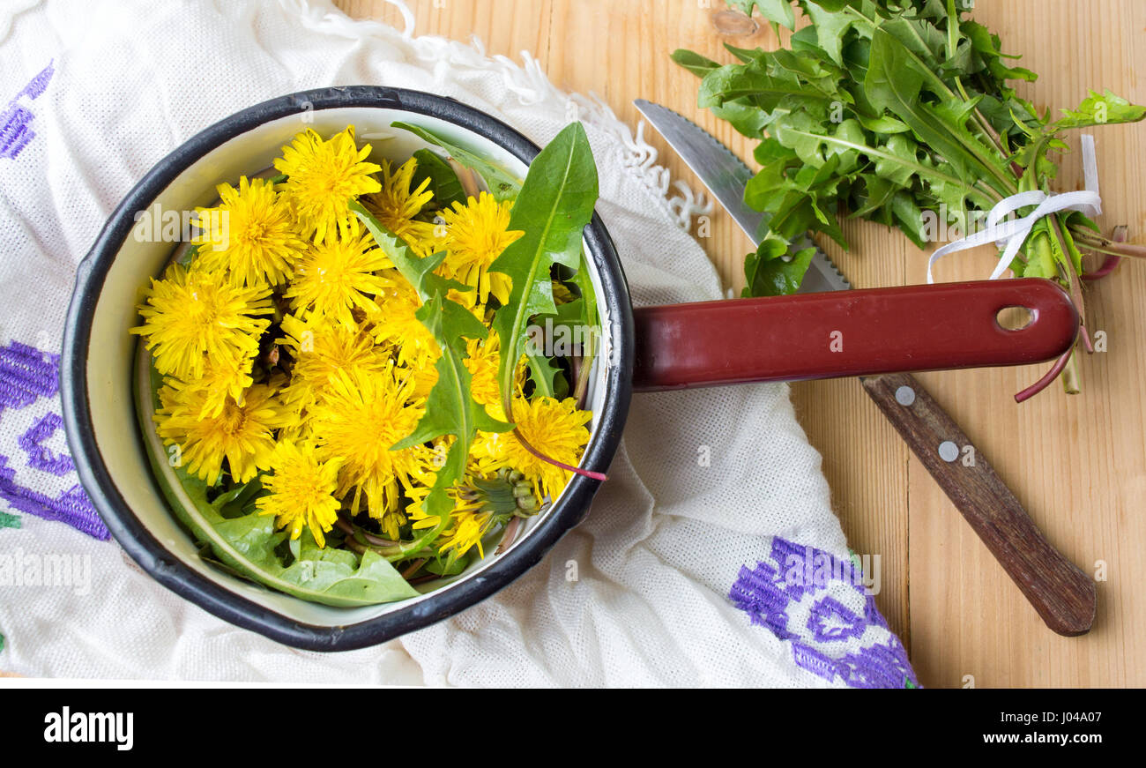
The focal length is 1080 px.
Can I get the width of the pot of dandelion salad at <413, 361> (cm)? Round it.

16 centimetres

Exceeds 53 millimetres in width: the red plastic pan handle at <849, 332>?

No

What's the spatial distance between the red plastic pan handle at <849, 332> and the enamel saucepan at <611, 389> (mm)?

71 millimetres

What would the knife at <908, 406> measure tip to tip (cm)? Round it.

26 centimetres

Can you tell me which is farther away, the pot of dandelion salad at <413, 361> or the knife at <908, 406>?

The knife

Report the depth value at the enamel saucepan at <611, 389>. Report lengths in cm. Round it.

30 centimetres

